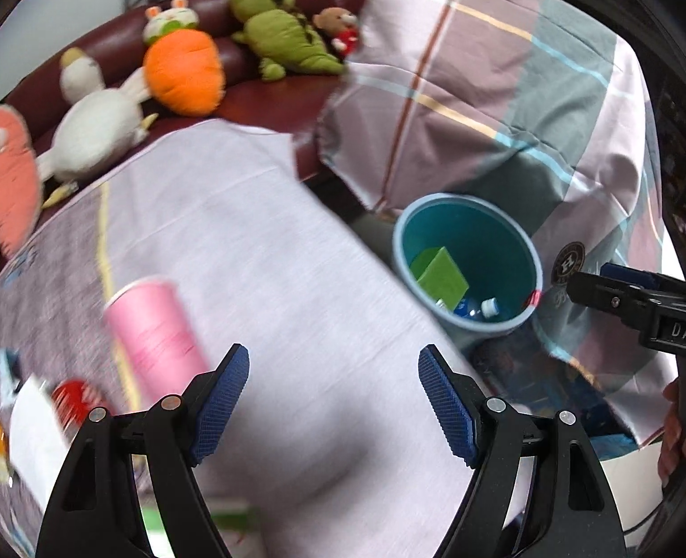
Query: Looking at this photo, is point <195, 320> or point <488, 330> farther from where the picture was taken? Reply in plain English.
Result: My answer is point <488, 330>.
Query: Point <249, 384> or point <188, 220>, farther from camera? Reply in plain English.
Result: I think point <188, 220>.
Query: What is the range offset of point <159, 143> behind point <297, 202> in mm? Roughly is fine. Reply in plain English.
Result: 75 mm farther.
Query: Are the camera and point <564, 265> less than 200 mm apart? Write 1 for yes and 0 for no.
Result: 0
